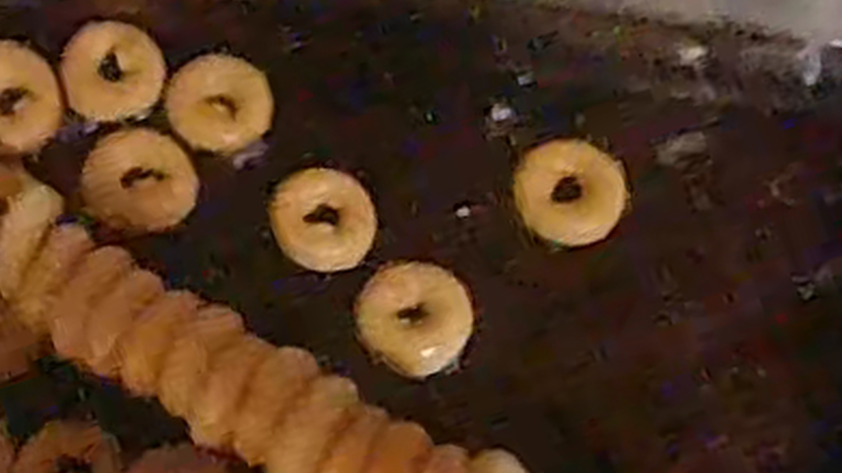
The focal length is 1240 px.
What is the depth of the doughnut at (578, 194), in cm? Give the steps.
Endpoints: (512, 192), (630, 192)
Real span ≈ 8.3 cm
Span in pixels = 630 − 512 = 118 px
Depth = focal length × real span / span in pixels = 1240 × 8.3 / 118 = 87.2 cm
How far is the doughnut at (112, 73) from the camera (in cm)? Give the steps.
Endpoints: (59, 71), (167, 71)
Real span ≈ 8.0 cm
Span in pixels = 167 − 59 = 108 px
Depth = focal length × real span / span in pixels = 1240 × 8.0 / 108 = 91.9 cm
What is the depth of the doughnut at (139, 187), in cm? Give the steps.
Endpoints: (78, 185), (199, 185)
Real span ≈ 8.8 cm
Span in pixels = 199 − 78 = 121 px
Depth = focal length × real span / span in pixels = 1240 × 8.8 / 121 = 90.2 cm
